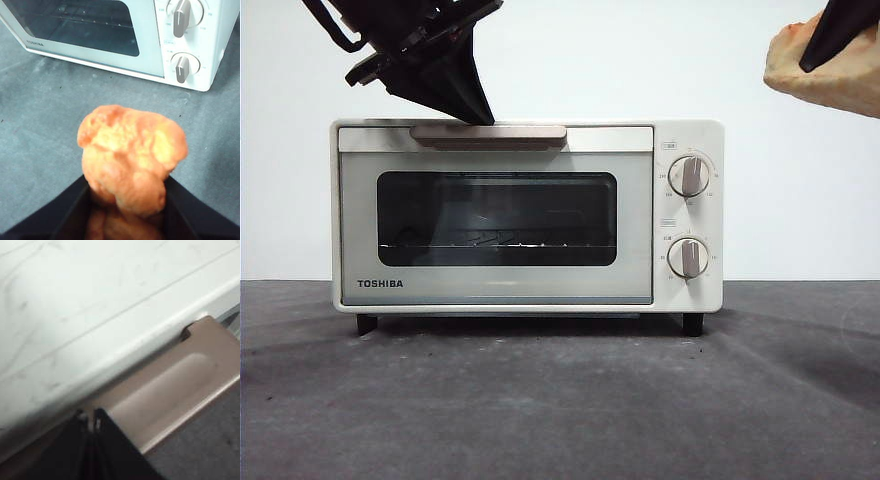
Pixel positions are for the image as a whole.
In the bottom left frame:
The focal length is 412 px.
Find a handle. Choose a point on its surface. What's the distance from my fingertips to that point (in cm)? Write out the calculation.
Where the fingertips would meet: pixel (91, 406), depth ≈ 13.3 cm
Handle: pixel (185, 387), depth ≈ 14.4 cm
Ahead = object depth - fingertip depth = 14.4 - 13.3 = 1.1 cm
Right of the fingertips ≈ 3.3 cm
Down from the fingertips ≈ -0.4 cm
Straight-line distance = sqrt(ahead^2 + right^2 + down^2) = sqrt(1.1^2 + 3.3^2 + (-0.4)^2) = 3.5 cm
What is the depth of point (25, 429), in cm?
12.2
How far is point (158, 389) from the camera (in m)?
0.142
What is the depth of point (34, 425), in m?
0.124
